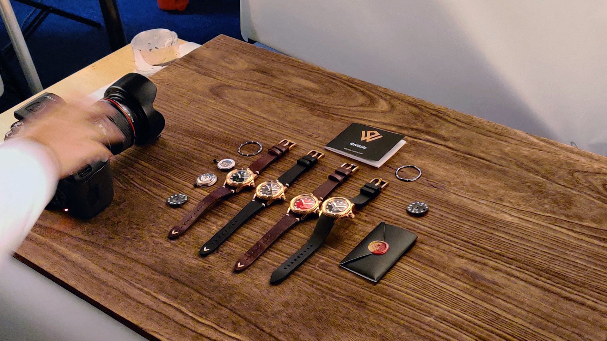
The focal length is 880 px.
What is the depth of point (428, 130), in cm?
137.7
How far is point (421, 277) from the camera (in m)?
1.133
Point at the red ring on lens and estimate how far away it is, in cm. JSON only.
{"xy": [123, 113], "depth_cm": 130.0}
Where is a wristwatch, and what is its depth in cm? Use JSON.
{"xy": [232, 186], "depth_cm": 127.9}
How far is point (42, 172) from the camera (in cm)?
108.7
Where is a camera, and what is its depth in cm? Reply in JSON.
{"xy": [99, 173], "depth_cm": 122.0}
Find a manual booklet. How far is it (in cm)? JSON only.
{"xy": [366, 144], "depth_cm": 134.3}
